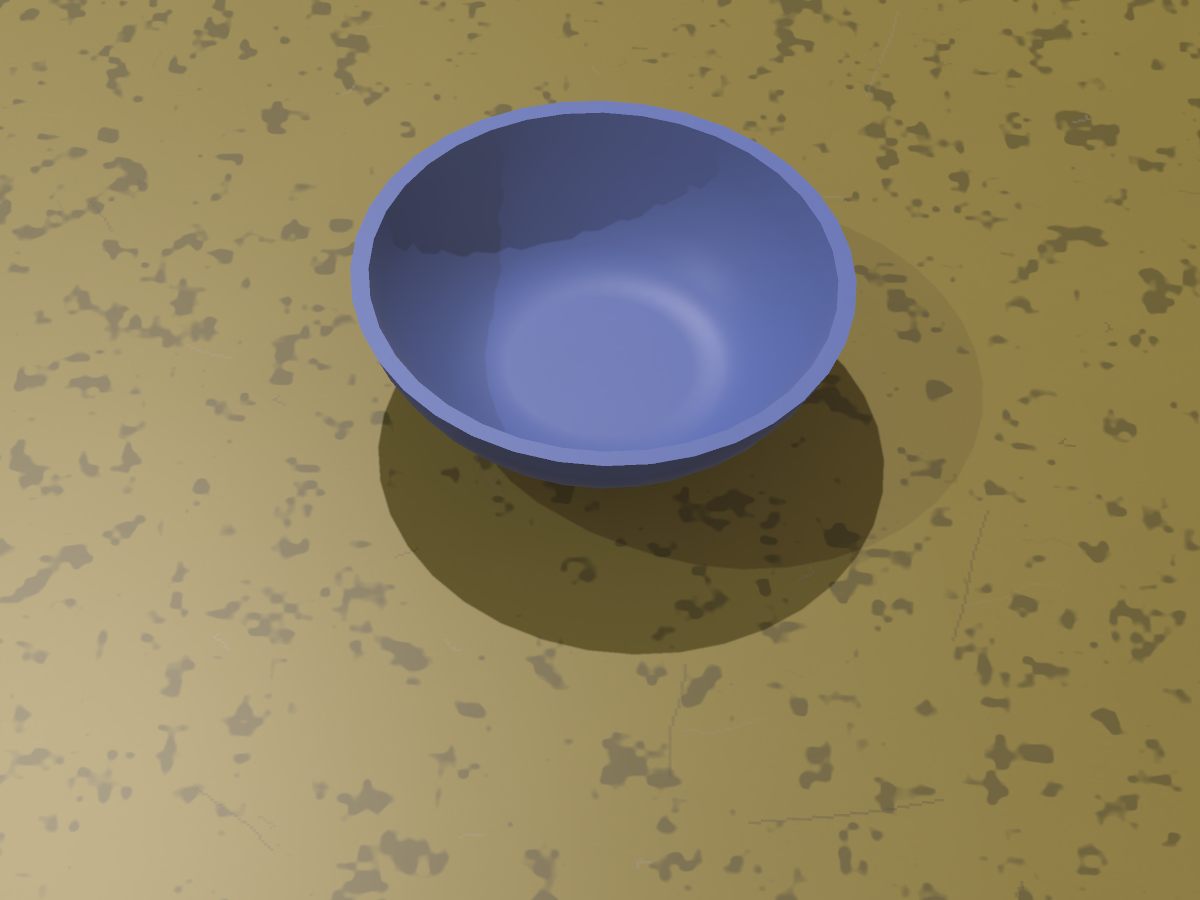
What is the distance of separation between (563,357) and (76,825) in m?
0.120

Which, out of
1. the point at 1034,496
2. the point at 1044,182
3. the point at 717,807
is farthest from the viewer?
the point at 1044,182

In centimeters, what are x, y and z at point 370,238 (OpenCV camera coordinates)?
(-3.8, -3.5, 55.2)

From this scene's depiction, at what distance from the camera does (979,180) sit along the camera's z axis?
60.5cm

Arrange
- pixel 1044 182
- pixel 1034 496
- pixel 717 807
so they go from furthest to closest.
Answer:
pixel 1044 182, pixel 1034 496, pixel 717 807

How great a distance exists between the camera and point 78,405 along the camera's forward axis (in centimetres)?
56.0

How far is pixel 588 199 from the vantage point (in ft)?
1.902

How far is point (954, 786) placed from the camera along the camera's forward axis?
1.693 feet

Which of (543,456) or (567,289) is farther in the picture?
(567,289)

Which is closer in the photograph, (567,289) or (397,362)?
(397,362)

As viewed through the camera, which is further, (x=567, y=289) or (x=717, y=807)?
(x=567, y=289)

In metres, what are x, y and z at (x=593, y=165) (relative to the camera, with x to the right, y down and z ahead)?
(-0.001, -0.049, 0.578)

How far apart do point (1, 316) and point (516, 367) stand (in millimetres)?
89

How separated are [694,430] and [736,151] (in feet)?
0.165

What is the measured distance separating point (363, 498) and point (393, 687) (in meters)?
0.039

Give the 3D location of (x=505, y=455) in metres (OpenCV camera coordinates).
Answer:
(-0.015, 0.001, 0.526)

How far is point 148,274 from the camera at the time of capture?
1.906ft

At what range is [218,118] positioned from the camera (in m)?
0.607

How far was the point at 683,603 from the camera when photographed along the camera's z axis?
538mm

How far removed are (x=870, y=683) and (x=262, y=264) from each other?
0.443 ft

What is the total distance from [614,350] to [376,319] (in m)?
0.048

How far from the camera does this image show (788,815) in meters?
0.511

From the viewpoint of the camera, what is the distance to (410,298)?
56.1 cm
